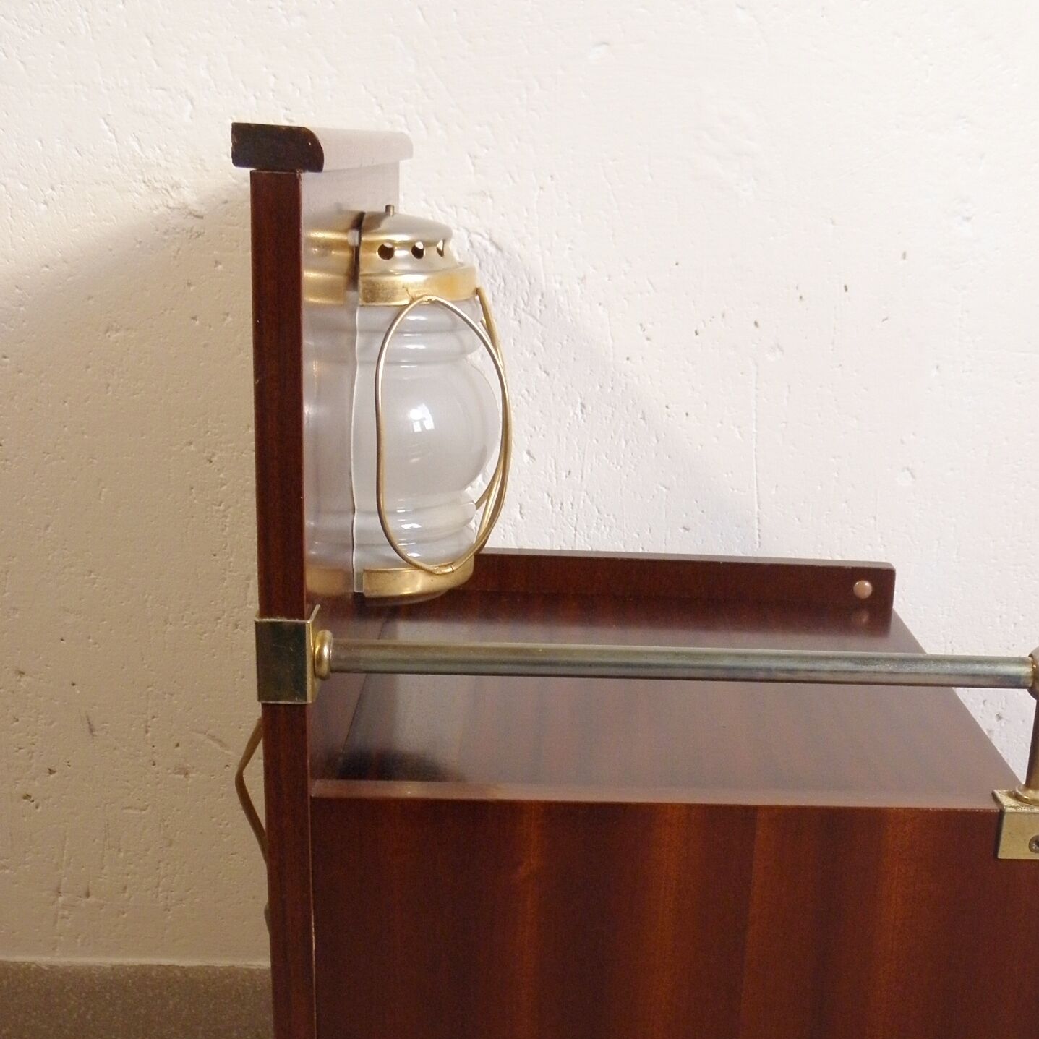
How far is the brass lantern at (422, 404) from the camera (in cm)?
70.9
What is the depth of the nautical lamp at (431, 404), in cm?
70.9
